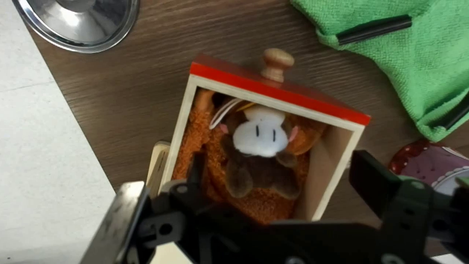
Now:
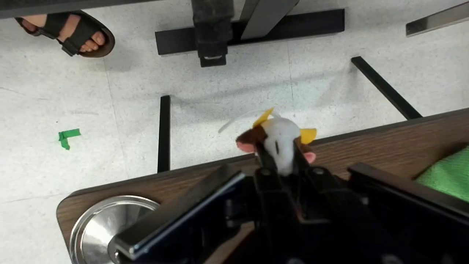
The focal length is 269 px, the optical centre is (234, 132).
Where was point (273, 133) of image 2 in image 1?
moved
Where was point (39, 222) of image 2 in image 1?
[47, 110]
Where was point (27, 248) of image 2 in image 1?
[43, 135]
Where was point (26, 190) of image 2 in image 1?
[27, 78]
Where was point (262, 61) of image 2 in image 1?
out of view
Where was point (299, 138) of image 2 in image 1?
moved
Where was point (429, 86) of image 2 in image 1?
out of view
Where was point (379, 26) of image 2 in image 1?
out of view
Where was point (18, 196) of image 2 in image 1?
[21, 84]
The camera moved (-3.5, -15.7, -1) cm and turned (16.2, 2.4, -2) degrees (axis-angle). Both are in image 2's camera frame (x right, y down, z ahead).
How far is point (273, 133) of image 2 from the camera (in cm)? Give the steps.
Same point in image 1: it moved, so can't triangulate
Estimated depth ≈ 15.8 cm
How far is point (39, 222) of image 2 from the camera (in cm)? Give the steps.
Same point in image 1: (47, 110)
Lens distortion: small
With the camera's turn undone = (47, 110) rotated by (-16.2, -2.4, 2) degrees = (27, 180)
Disparity in y = 180 - 222 = -42 px
Pixels from centre = 180 - 132 = 48 px
Depth = (focal length × move down - pixels from centre × move ahead) / disparity = (269 × (-15.7) - 48 × (-1)) / (-42) = (-4223.3 - (-48)) / (-42) = -4175.3 / (-42) = 99.4 cm
